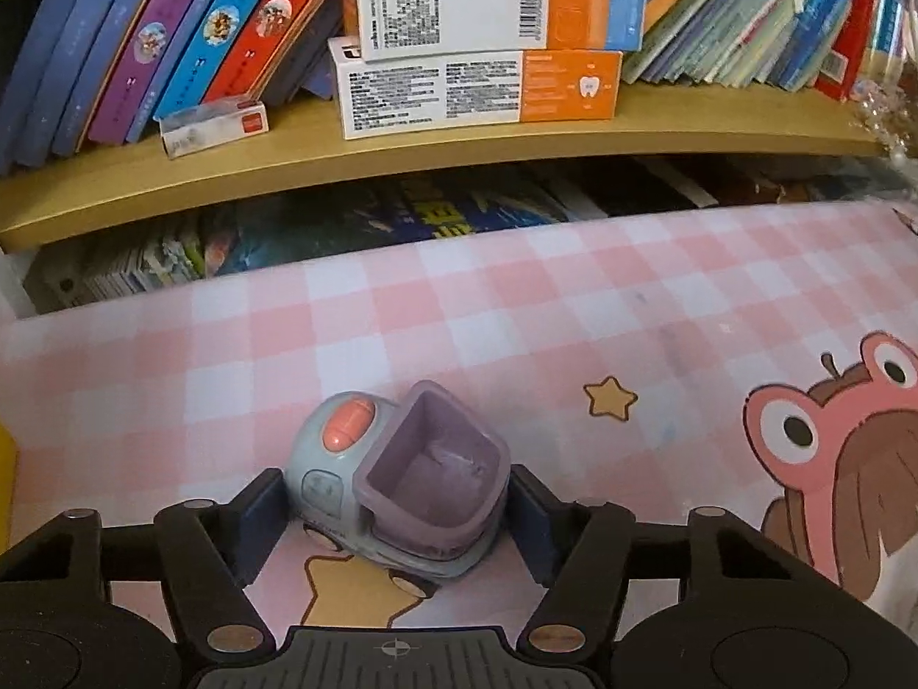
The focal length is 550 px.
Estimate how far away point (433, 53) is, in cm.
22.3
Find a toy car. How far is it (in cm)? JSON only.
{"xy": [403, 486], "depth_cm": 12.7}
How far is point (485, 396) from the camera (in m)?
0.19
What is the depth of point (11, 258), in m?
0.24
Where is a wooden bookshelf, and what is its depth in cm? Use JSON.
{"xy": [96, 190], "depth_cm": 24.0}
